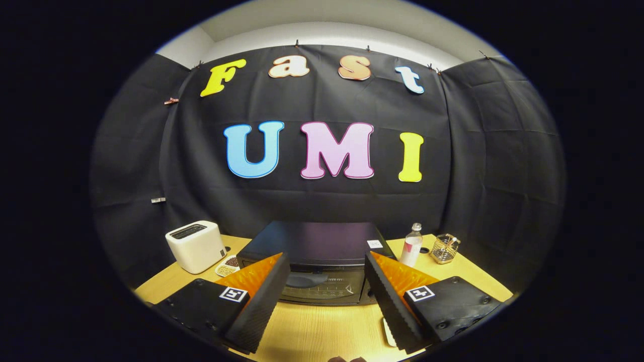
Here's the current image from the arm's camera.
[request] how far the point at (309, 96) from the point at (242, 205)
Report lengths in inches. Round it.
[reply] 29 in.
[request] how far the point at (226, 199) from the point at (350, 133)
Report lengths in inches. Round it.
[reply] 30 in.
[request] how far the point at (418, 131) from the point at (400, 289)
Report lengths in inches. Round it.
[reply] 40 in.
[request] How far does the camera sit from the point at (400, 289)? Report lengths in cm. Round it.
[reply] 7 cm.
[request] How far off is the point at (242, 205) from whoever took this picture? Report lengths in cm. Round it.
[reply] 77 cm.
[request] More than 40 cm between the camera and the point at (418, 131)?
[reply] Yes.
